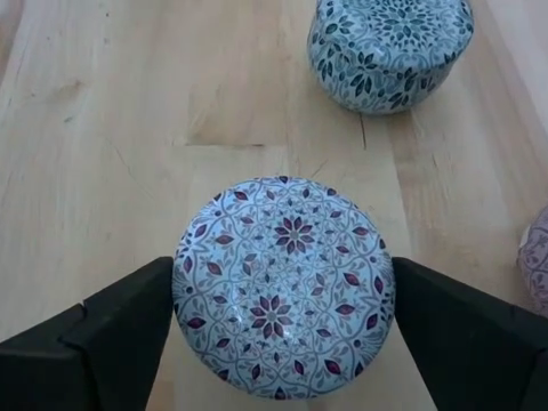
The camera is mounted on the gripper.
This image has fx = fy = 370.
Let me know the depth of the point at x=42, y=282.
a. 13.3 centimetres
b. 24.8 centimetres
a

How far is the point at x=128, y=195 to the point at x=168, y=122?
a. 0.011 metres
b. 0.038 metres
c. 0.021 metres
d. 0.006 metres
b

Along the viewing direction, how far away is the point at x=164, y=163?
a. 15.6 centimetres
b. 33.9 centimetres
a

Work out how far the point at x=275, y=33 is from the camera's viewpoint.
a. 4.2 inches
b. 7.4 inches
b

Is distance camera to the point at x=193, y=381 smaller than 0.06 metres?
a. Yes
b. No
b

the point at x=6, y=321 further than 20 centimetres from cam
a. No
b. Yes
a

